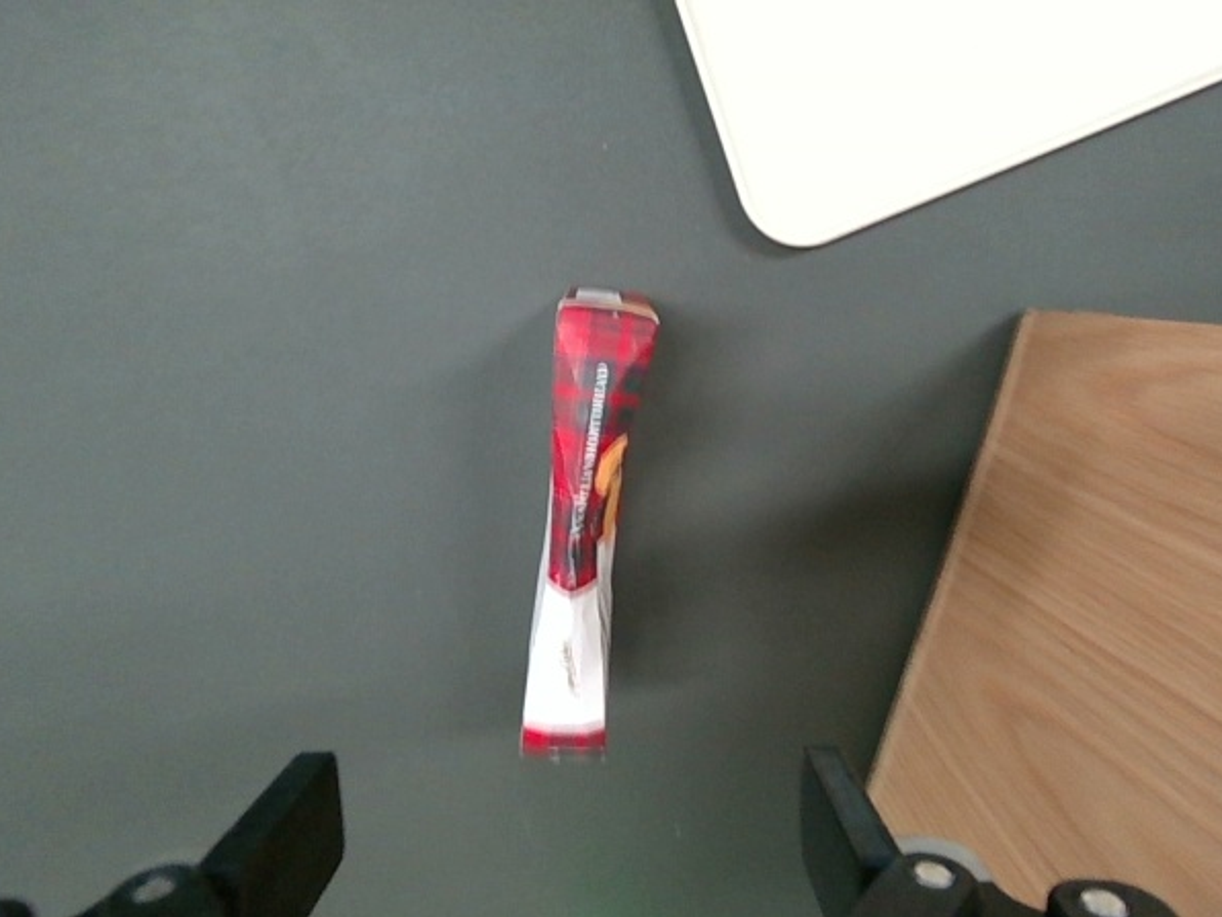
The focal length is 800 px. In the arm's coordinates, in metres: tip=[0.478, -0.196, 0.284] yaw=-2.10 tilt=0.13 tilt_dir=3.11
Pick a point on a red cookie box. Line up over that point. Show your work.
Red cookie box: at (585, 548)
Where the gripper would land: (564, 514)
Error right in the picture ≈ 0.008 m
Error up in the picture ≈ -0.017 m
Picture right, in the arm's axes = (cos(yaw), sin(yaw)) = (cos(-2.10), sin(-2.10)) = (-0.505, -0.863)
Picture up, in the arm's axes = (-sin(yaw), cos(yaw)) = (0.863, -0.505)
Move = error right × picture right + error up × picture up = 0.008 × (-0.505, -0.863) + (-0.017) × (0.863, -0.505) = (-0.019, 0.002) m
Target = tip + move = (0.478, -0.196) + (-0.019, 0.002) = (0.459, -0.194) m
Length of the move = √((-0.019)² + 0.002²) = 0.019 m
Lined up before the move (within 0.02 m)? 0.019 < 0.02, so yes
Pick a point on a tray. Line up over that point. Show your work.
Tray: at (925, 93)
Where the gripper would land: (564, 514)
Error right in the picture ≈ 0.181 m
Error up in the picture ≈ 0.179 m
Picture right, in the arm's axes = (cos(yaw), sin(yaw)) = (cos(-2.10), sin(-2.10)) = (-0.505, -0.863)
Picture up, in the arm's axes = (-sin(yaw), cos(yaw)) = (0.863, -0.505)
Move = error right × picture right + error up × picture up = 0.181 × (-0.505, -0.863) + 0.179 × (0.863, -0.505) = (0.063, -0.247) m
Target = tip + move = (0.478, -0.196) + (0.063, -0.247) = (0.541, -0.443) m
Length of the move = √(0.063² + (-0.247)²) = 0.255 m
Lined up before the move (within 0.02 m)? 0.255 ≥ 0.02, so no
